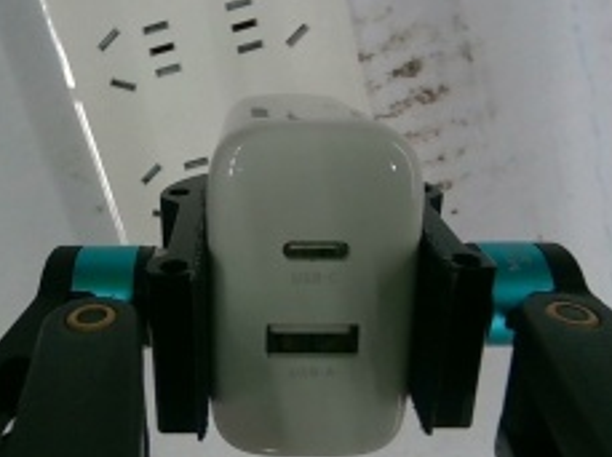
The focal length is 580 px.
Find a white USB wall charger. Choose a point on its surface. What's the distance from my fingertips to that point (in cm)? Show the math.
Where the fingertips would meet: pixel (280, 219), depth ≈ 11.2 cm
White USB wall charger: pixel (316, 188), depth ≈ 8.3 cm
Ahead = object depth - fingertip depth = 8.3 - 11.2 = -2.9 cm
Right of the fingertips ≈ 0.3 cm
Down from the fingertips ≈ -0.6 cm
Distance = sqrt(ahead^2 + right^2 + down^2) = sqrt((-2.9)^2 + 0.3^2 + (-0.6)^2) = 3.0 cm
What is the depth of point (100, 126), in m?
0.176
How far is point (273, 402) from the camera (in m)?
0.091
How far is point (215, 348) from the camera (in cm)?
9.0
